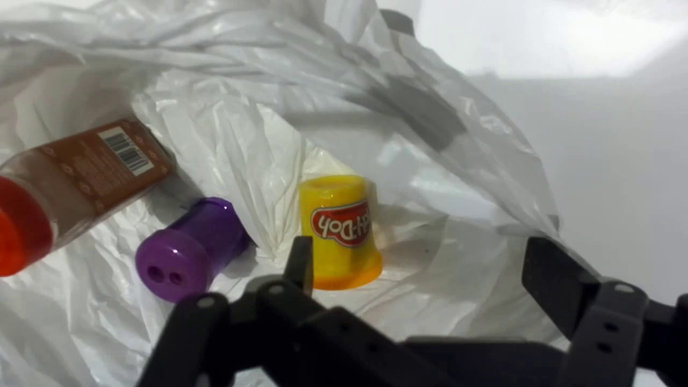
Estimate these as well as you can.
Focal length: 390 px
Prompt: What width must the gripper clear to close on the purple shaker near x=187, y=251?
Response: That'd be about 4.1 centimetres.

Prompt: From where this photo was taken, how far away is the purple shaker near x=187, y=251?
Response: It's about 21.2 centimetres away.

